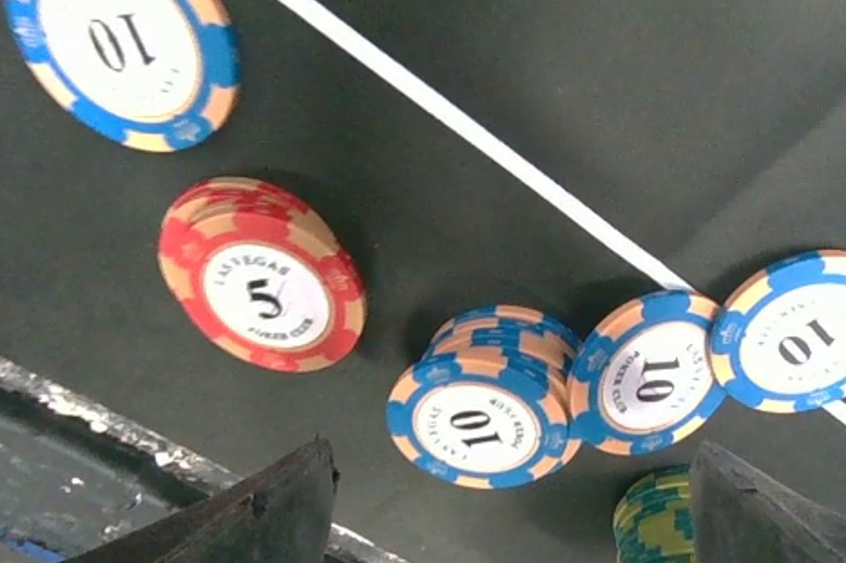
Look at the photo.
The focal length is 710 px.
- the blue-and-white chip at (814, 326) horizontal side vs hand: right
- the blue disc at (122, 28) left-right offset from the fingertips (mm; positive means left): 67
- the blue disc at (122, 28) axial distance ahead of gripper (mm): 42
- fingers to the blue-and-white chip at (814, 326) forward along the approach axis (mm): 20
